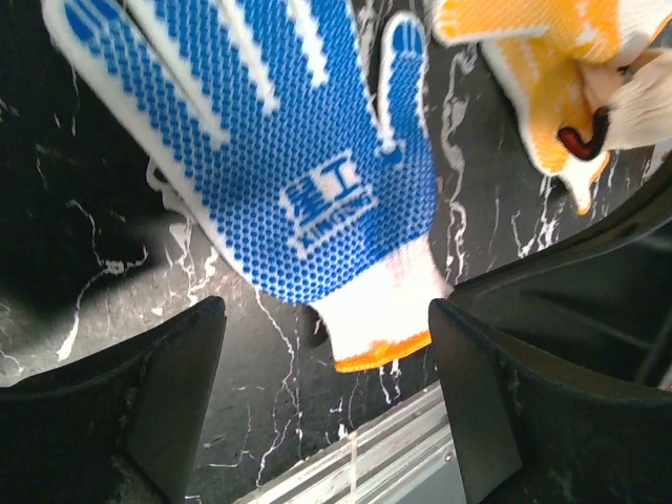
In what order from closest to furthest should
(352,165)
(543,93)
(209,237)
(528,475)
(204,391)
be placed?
(528,475), (204,391), (209,237), (352,165), (543,93)

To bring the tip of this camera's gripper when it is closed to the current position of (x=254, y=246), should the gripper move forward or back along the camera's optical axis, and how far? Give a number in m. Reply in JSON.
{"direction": "forward", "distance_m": 0.029}

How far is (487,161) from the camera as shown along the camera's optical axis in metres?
0.28

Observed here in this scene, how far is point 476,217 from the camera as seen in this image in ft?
0.96

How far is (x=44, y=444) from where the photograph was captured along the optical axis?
56mm

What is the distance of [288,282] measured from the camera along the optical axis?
0.19 meters

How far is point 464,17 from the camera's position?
0.22 meters

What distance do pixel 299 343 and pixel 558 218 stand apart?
0.29 m

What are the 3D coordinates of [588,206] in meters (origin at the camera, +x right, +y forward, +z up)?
(0.228, 0.357, 0.043)

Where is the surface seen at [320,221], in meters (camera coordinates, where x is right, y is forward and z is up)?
(-0.003, 0.189, 0.016)

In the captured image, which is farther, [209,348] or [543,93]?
[543,93]

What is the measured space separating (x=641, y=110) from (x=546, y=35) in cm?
10.8

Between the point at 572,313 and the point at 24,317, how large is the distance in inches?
8.29

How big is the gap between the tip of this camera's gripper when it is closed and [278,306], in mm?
62

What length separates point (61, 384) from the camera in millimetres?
68

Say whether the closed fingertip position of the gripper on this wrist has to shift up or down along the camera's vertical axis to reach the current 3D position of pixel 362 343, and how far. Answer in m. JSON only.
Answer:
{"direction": "down", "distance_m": 0.026}

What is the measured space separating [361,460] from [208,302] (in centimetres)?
21.1

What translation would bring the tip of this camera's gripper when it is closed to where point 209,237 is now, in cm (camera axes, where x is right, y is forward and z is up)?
(-4.8, 2.1, 2.6)

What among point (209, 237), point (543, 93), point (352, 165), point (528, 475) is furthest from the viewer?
point (543, 93)

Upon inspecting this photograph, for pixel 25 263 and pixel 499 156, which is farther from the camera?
pixel 499 156

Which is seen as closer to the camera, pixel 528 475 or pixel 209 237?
pixel 528 475

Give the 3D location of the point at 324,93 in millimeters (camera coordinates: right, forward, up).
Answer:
(-1, 182, 72)

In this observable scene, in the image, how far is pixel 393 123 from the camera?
0.21 metres

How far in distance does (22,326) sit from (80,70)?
0.09 m

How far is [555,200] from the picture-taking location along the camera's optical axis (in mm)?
364

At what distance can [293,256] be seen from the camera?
0.607 ft
